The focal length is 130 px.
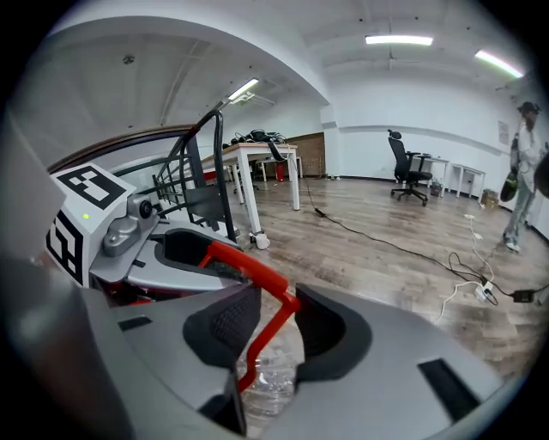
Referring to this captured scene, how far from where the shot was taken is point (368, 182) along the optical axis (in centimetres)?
295.3

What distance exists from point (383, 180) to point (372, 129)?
150.6 centimetres

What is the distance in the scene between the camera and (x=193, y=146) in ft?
2.73

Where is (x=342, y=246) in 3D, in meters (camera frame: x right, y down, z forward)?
(0.506, 0.201, 0.889)

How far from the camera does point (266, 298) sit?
0.60m

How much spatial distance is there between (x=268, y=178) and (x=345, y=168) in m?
3.04

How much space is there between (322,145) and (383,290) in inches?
174.26

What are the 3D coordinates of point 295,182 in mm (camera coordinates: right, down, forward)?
(244, -441, 1497)

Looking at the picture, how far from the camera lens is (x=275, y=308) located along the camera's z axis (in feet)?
1.78

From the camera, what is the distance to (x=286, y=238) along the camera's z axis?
3.591 feet

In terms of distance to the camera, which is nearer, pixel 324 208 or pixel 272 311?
pixel 272 311

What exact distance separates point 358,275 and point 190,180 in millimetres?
1331

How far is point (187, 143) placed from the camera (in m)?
0.82

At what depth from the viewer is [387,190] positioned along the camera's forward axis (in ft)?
7.14

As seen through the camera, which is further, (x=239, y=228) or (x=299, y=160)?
(x=299, y=160)

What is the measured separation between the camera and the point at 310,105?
3282 mm
